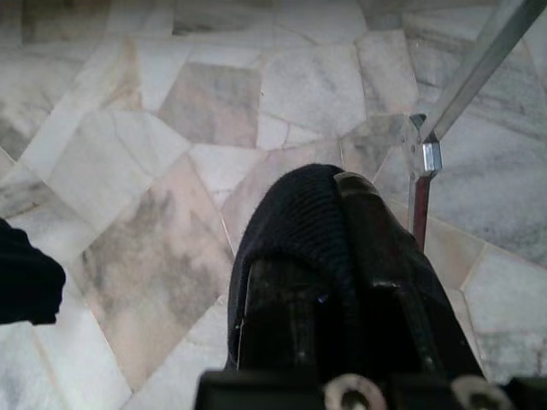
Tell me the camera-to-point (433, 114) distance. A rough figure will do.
35 cm

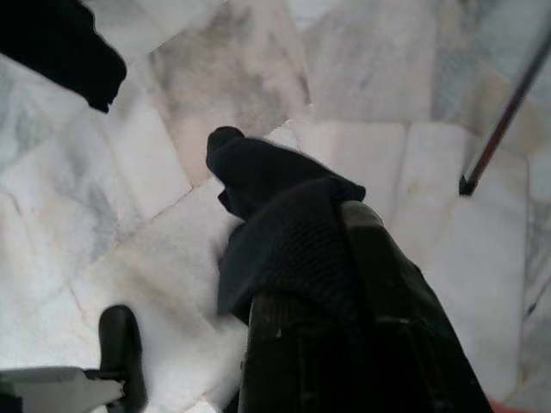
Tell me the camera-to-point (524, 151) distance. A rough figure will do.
68 cm

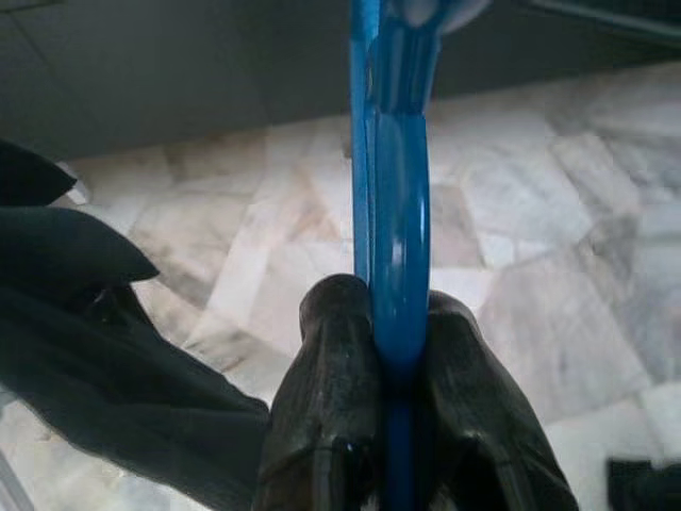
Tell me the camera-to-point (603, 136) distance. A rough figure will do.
112 cm

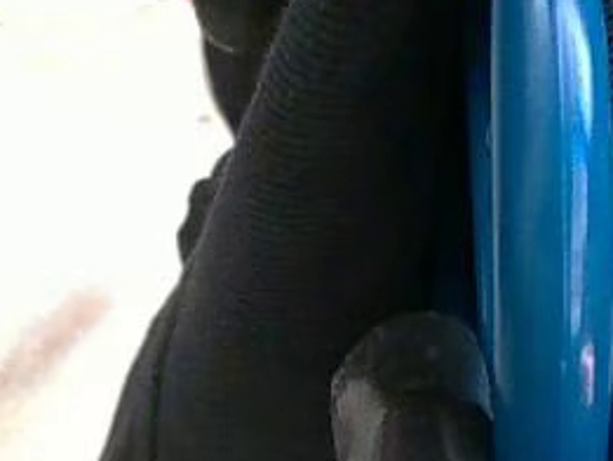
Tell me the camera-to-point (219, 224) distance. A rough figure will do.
13 cm

